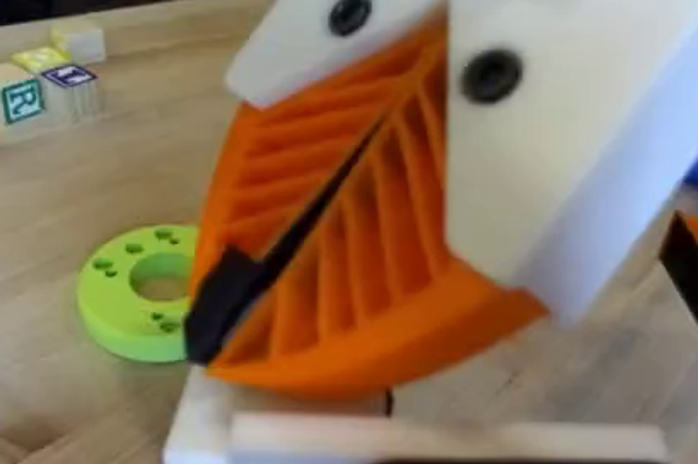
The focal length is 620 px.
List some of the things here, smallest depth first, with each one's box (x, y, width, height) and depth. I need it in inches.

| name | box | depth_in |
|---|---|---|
| lime green ring | [77, 225, 119, 138] | 12.5 |
| wooden alphabet block | [41, 63, 61, 60] | 18.2 |
| wooden alphabet block | [12, 48, 60, 27] | 18.7 |
| wooden alphabet block | [51, 19, 55, 46] | 20.9 |

